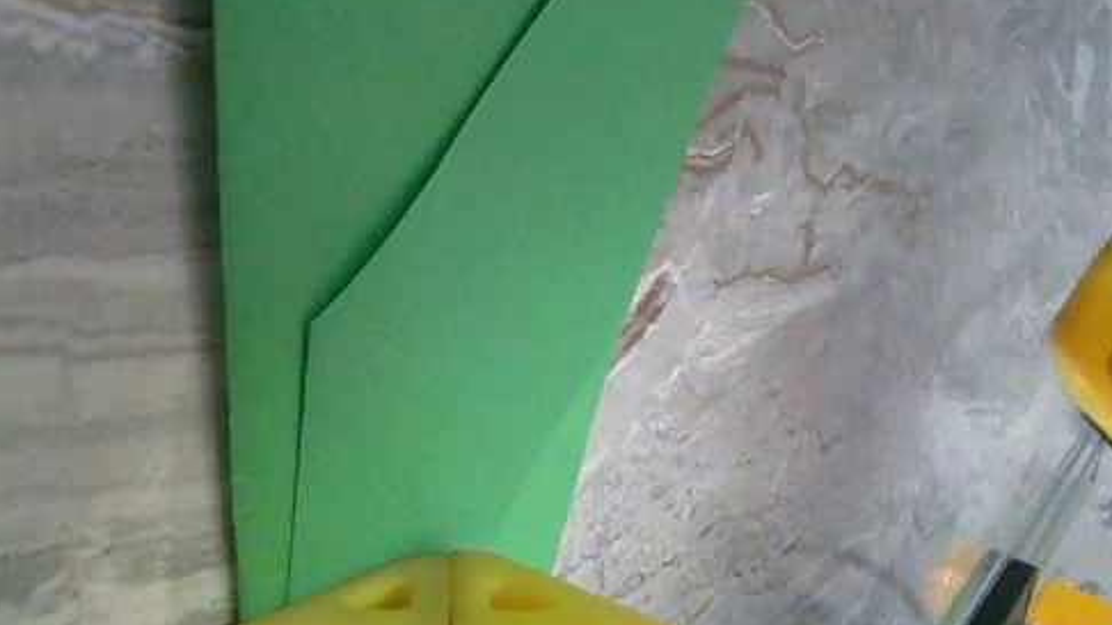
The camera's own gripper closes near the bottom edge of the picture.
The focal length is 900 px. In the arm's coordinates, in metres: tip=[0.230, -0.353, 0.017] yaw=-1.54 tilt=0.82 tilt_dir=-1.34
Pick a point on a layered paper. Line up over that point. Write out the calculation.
Layered paper: pixel (445, 175)
Spot straight below the gripper: (426, 593)
Gap right in the picture: about 0.000 m
Gap up in the picture: about 0.045 m
Picture right, in the arm's axes = (cos(yaw), sin(yaw)) = (cos(-1.54), sin(-1.54)) = (0.031, -1.000)
Picture up, in the arm's axes = (-sin(yaw), cos(yaw)) = (1.000, 0.031)
Move = gap right * picture right + gap up * picture up = 0.000 * (0.031, -1.000) + 0.045 * (1.000, 0.031) = (0.045, 0.001) m
Goal = tip + move = (0.230, -0.353) + (0.045, 0.001) = (0.275, -0.352) m
Length of the move = sqrt(0.045^2 + 0.001^2) = 0.045 m
Lined up before the move (within 0.02 m)? 0.045 >= 0.02, so no
